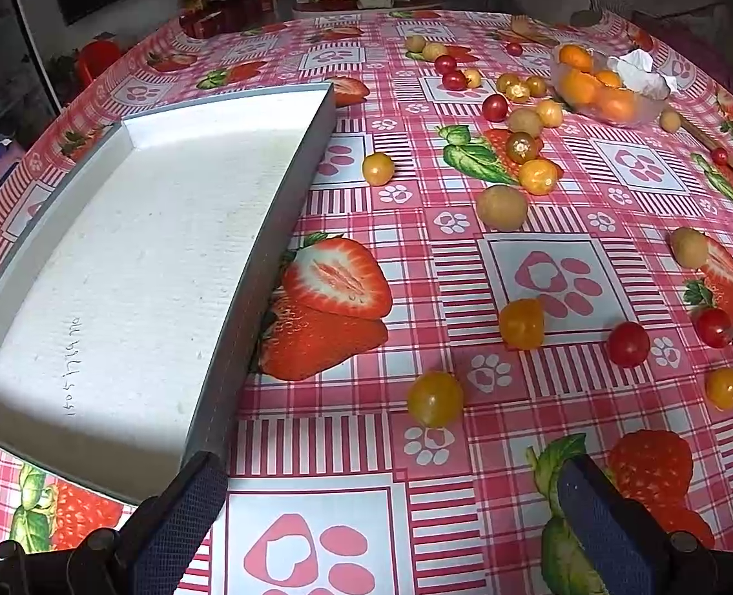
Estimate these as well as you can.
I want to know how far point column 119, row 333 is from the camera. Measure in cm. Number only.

18.3

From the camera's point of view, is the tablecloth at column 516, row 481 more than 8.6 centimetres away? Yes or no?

yes

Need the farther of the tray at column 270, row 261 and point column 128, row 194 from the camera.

point column 128, row 194

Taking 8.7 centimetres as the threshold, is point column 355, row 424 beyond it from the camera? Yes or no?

yes

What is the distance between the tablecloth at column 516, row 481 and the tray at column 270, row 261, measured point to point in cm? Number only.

14.5

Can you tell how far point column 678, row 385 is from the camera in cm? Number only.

14.7

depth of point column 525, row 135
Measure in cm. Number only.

24.2

